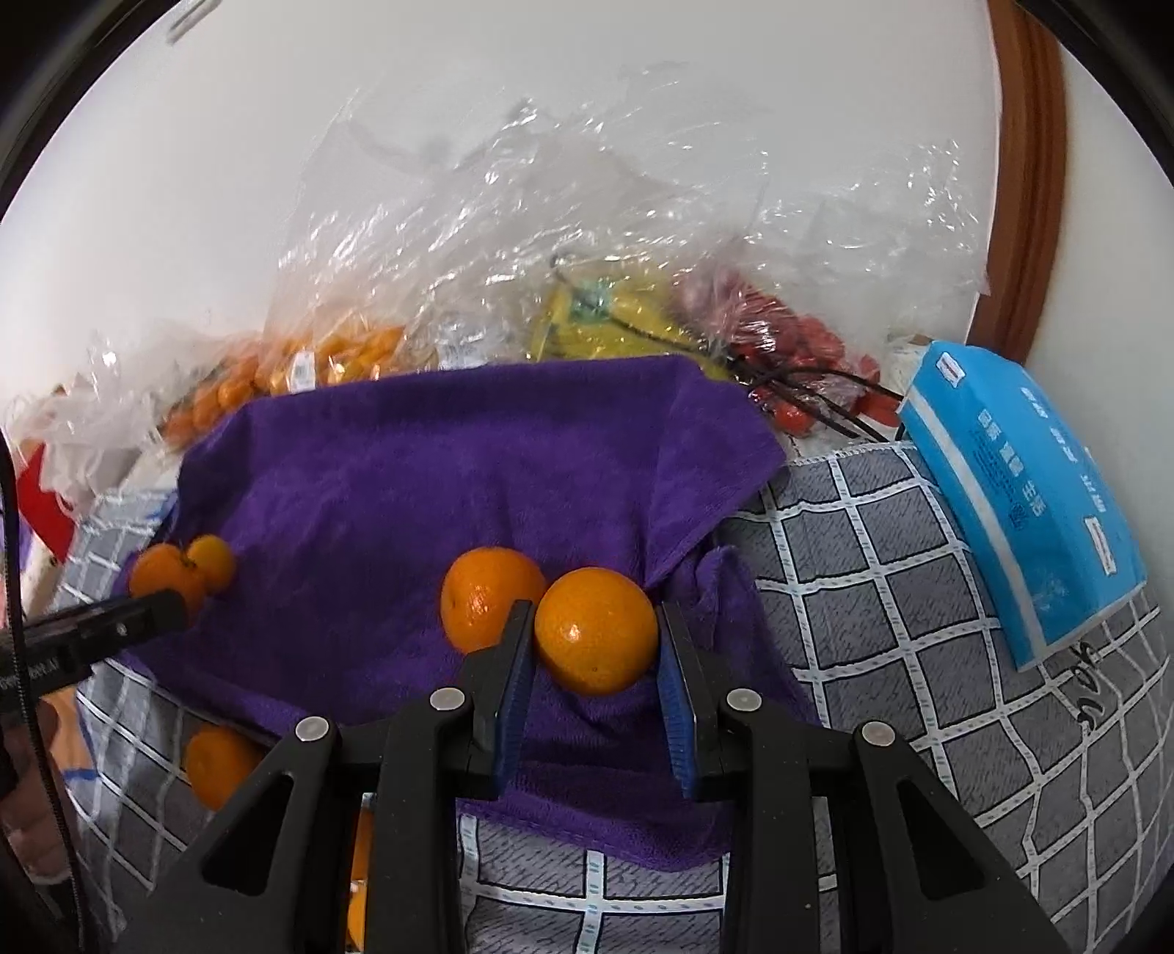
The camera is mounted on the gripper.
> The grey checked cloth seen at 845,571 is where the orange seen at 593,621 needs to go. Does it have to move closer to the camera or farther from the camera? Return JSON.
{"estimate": "farther"}
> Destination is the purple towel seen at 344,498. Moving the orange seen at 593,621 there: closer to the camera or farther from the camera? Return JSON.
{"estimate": "farther"}
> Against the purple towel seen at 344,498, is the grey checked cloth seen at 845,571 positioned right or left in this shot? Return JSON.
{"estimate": "right"}
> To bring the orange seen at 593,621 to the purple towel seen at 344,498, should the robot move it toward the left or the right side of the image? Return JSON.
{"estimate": "left"}
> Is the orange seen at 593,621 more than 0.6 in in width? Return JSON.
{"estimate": true}
